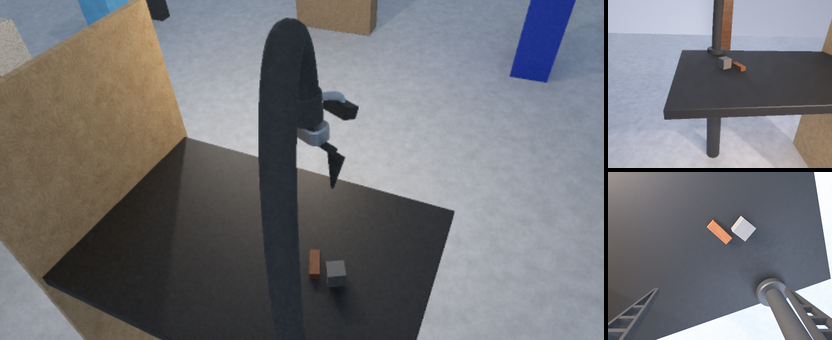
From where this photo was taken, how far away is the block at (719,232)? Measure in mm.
Approximately 342 mm.
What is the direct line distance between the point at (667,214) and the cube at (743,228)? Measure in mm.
They're about 181 mm apart.
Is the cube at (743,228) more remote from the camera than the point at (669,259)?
No
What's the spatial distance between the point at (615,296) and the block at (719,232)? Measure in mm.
They're about 368 mm apart.
